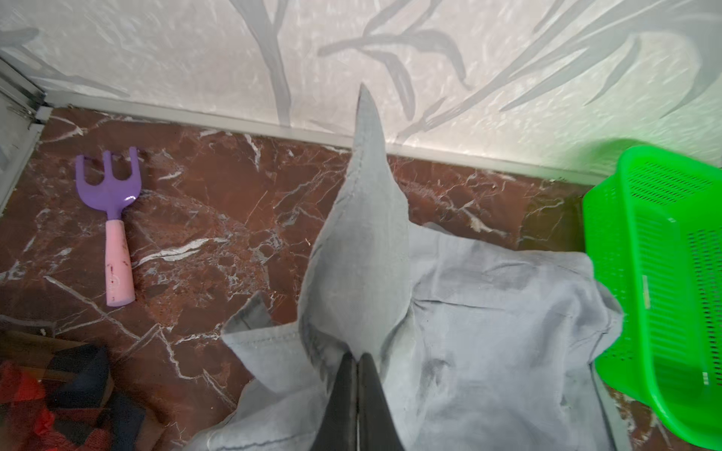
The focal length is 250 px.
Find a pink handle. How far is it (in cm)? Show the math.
Pixel: (119, 274)
Endpoints: (117, 219), (120, 305)
Span in pixels = √((120 - 117)² + (305 - 219)²) = 86 px
Real span ≈ 10.5 cm
Depth = focal length · real span / span in pixels = 250 · 10.5 / 86 = 30.5 cm
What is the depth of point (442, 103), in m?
0.384
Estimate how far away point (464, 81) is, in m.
0.346
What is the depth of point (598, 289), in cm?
35.4
